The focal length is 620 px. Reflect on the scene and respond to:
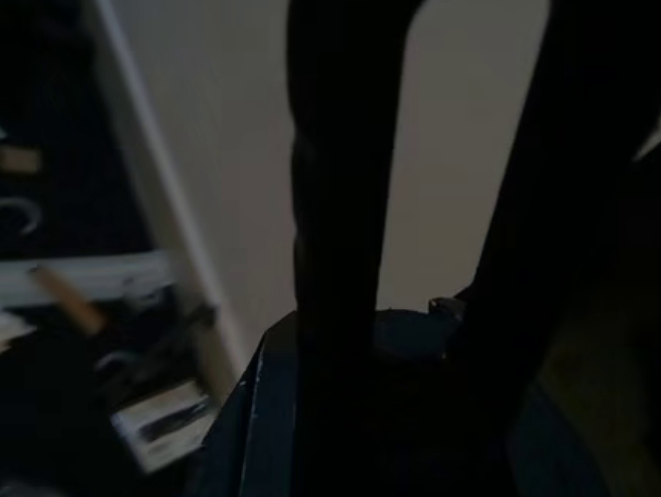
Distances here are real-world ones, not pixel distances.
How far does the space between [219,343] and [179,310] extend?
87mm

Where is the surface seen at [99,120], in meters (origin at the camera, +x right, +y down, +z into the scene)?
(-0.326, -0.180, 0.864)

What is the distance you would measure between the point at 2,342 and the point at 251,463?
66.4 cm

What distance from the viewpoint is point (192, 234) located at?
772 mm

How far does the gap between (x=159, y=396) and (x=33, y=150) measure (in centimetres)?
35.8

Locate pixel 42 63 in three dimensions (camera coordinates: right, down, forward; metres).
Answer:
(-0.408, -0.261, 0.860)

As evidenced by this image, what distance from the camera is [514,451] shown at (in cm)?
6.8

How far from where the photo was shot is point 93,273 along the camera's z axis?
0.743 metres

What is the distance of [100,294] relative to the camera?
73.4cm

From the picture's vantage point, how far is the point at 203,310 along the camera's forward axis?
72.2cm

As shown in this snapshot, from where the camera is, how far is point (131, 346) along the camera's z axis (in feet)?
2.364

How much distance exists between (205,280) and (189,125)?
19.5cm

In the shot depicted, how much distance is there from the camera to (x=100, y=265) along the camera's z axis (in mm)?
754

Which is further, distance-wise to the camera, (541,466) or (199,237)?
(199,237)

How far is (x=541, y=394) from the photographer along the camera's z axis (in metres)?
0.074

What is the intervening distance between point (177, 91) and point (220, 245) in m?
0.210

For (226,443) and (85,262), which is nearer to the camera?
(226,443)

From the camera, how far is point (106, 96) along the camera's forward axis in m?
0.891

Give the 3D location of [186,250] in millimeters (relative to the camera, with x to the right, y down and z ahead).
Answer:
(-179, 2, 775)

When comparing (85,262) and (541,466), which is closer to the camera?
(541,466)

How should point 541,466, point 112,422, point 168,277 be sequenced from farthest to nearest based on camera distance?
point 168,277 > point 112,422 > point 541,466

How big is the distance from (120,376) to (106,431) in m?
0.058

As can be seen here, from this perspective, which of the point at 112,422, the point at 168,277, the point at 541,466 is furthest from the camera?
the point at 168,277
